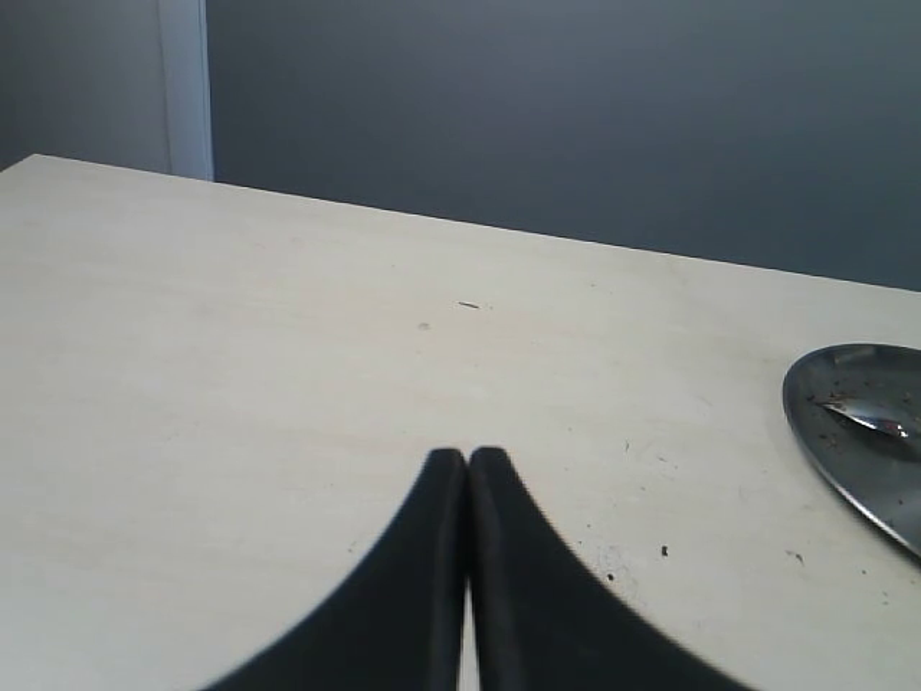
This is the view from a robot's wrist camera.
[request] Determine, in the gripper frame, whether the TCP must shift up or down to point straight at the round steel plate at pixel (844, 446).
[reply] You'd move down.
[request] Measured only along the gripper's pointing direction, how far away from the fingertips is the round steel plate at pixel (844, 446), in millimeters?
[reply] I'd say 308 mm.
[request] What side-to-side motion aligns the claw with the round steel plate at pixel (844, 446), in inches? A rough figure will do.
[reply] That's 10 in right.
